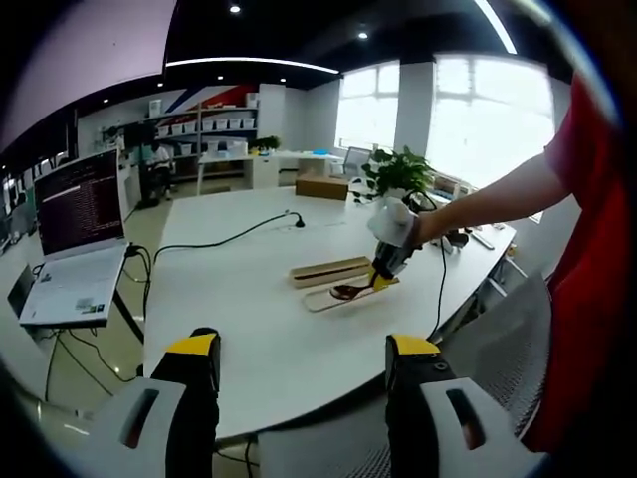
[request] Depth reading at pixel (x=336, y=105), in mm? No need to be exact. Just the number.
[reply] 4250
[request] Quick one: depth of pixel (x=271, y=106), in mm? No need to be exact. Just the number.
[reply] 5038
[request] What's the camera's distance to the spoon @ (x=348, y=291), in mm? No need to be exact. Just the number.
[reply] 425
[request] Which of these two is further from the camera: pixel (x=328, y=73), the case @ (x=329, y=271)?
[reply] pixel (x=328, y=73)
[request] From the potted plant @ (x=398, y=171), how far is the case @ (x=329, y=271), in mm? No need to be exact. Just the number.
[reply] 825
